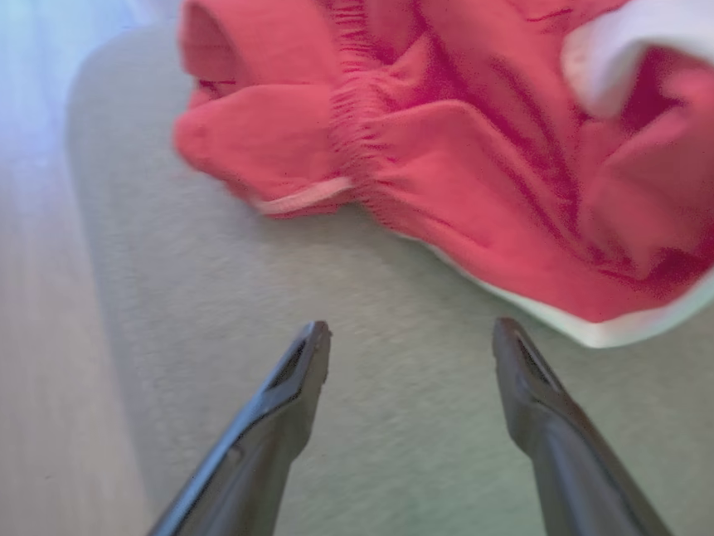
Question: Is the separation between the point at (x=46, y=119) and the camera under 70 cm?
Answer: no

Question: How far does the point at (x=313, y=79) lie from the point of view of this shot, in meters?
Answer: Somewhere near 0.170 m.

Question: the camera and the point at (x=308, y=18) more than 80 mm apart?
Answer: yes

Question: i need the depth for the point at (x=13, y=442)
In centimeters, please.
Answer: Maybe 50.8 cm.

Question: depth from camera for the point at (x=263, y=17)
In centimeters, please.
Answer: 17.3 cm, roughly.

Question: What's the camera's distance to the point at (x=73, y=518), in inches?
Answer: Its depth is about 17.8 in.

